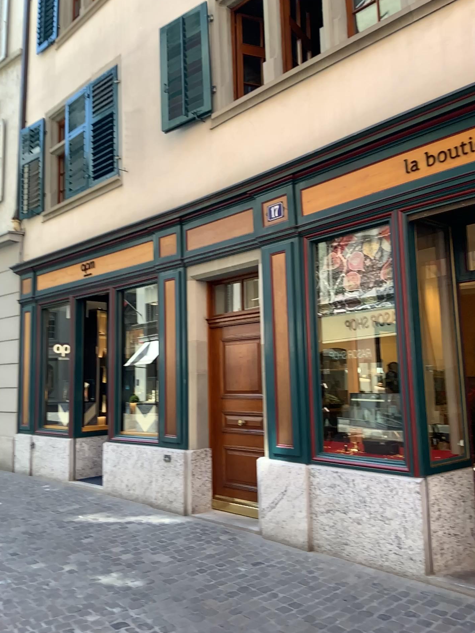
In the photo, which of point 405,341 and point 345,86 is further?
point 345,86

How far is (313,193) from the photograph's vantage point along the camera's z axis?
192 inches

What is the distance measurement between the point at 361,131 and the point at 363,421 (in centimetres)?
254

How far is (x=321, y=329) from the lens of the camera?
4.97 metres

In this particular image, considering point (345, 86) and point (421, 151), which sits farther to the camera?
point (345, 86)

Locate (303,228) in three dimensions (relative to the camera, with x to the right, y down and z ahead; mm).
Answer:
(612, -815, 4960)

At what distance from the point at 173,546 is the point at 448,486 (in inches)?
94.5

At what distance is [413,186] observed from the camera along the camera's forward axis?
13.7 ft

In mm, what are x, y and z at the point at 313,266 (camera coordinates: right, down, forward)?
(710, -469, 4992)

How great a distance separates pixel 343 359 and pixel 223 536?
200 centimetres

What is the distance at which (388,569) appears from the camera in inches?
161

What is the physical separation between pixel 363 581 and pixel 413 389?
1.48m

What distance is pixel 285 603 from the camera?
3.63m

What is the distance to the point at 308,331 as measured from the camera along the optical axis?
495cm

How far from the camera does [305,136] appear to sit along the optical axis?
494 centimetres

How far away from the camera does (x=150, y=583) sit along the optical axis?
397cm

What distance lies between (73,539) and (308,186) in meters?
3.90

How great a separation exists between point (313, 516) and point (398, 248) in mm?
2405

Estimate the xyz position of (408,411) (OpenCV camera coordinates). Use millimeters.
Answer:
(1329, 738, 4150)

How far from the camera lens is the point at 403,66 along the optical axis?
4300 mm
